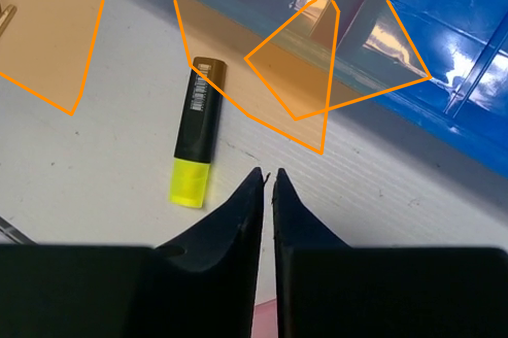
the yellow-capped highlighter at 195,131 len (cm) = 10
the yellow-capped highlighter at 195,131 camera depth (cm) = 28
